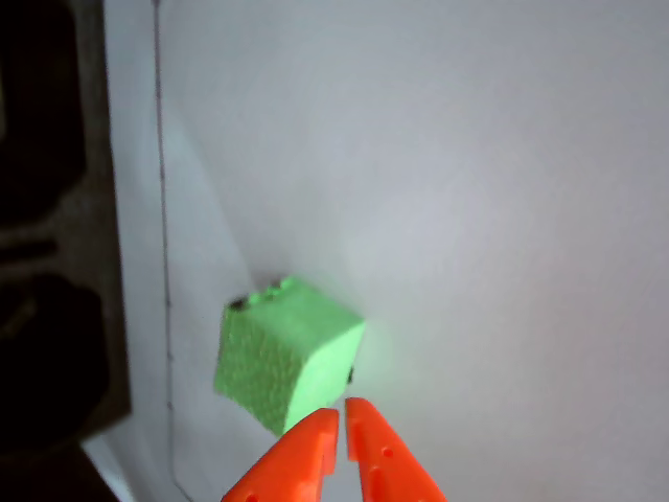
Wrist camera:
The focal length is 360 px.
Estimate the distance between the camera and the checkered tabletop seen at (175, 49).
I can't tell, because I don't see any checkered tabletop.
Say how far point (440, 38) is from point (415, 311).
It comes to 2.7in.
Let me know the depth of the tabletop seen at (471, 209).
Its depth is about 3.5in.
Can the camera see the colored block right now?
yes
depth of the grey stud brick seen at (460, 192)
I don't see any grey stud brick in this image.
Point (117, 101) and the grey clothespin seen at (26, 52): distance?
This photo doesn't show any grey clothespin.
